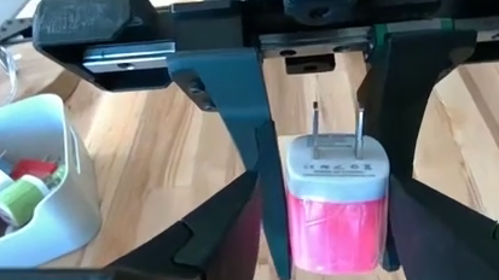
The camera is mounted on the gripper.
- pre-approach end effector alignment for the pink power adapter: Right 0.1 in and down 0.2 in.
- viewer distance to the pink power adapter: 4.3 in.
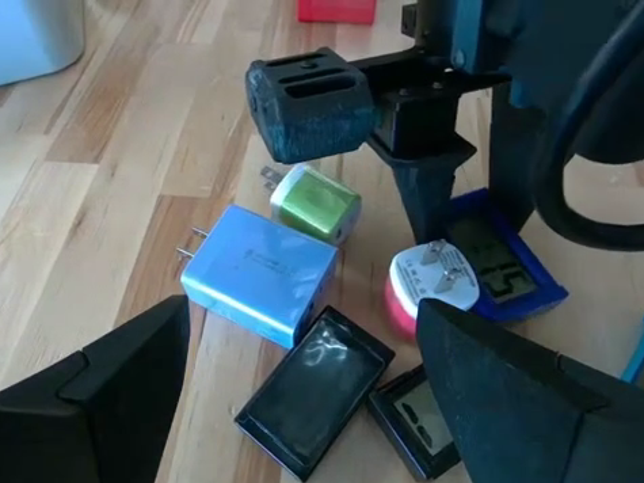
- pre-approach end effector alignment for the green plug: Right 0.5 in and up 0.2 in.
- viewer distance to the light blue plug block: 7.4 in.
